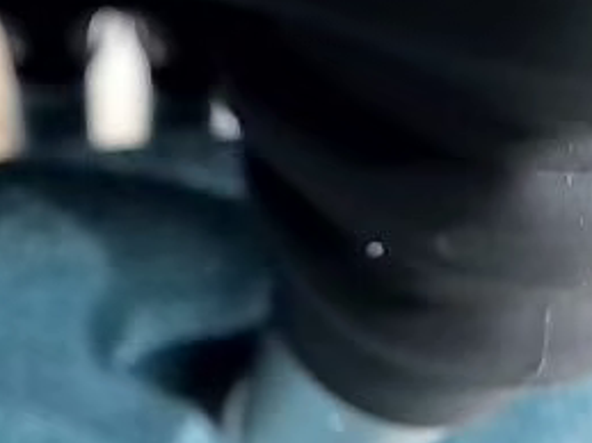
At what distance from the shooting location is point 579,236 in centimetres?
6.8

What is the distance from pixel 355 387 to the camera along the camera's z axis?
0.079 meters

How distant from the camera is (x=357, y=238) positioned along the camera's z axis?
7.3 cm

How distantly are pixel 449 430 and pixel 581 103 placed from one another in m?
0.038

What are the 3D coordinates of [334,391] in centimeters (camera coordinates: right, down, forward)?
(0.4, 1.9, 8.1)

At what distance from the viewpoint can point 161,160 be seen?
0.370ft

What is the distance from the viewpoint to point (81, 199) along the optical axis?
101 mm

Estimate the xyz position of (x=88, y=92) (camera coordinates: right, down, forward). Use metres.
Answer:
(-0.033, -0.020, 0.113)

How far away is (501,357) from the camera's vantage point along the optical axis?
7.6 centimetres

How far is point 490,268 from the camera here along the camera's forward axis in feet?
0.226

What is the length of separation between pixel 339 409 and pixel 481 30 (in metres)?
0.043

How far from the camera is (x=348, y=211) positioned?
0.071 m

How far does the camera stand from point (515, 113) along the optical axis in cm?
6.2

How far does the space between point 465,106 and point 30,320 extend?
6.1 centimetres

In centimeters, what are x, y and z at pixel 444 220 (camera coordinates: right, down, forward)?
(1.2, 0.0, 6.7)
